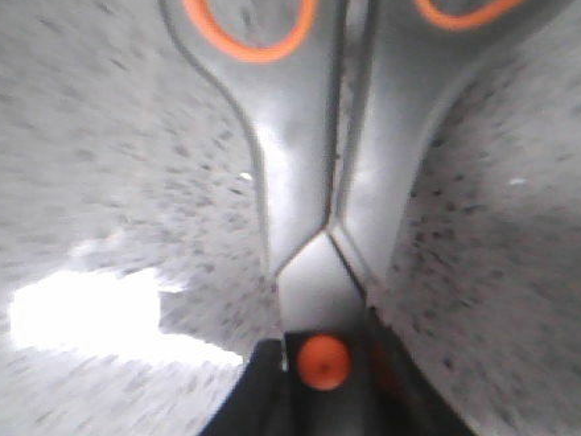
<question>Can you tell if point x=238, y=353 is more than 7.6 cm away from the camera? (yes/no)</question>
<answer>yes</answer>
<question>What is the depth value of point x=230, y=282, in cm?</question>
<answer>17.8 cm</answer>
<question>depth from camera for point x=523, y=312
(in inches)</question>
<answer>6.9 in</answer>
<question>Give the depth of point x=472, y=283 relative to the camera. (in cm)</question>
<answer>17.5 cm</answer>
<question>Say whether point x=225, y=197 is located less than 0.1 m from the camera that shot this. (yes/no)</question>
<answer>no</answer>
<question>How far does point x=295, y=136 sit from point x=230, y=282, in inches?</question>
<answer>3.5 in</answer>
